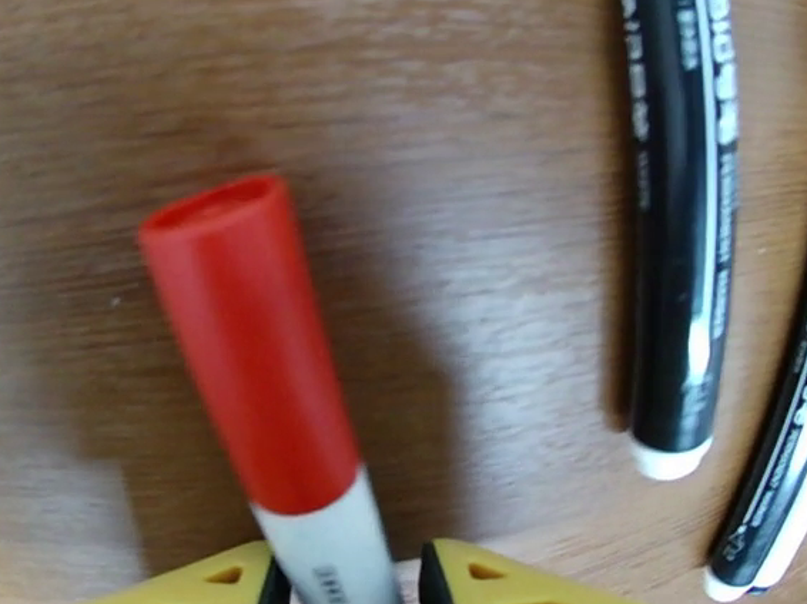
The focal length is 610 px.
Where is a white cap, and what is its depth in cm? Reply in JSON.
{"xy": [656, 465], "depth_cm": 8.4}
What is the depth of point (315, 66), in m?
0.068
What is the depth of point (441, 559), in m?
0.080
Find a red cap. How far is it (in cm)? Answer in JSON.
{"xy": [224, 259], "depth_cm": 5.5}
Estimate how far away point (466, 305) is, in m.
0.081
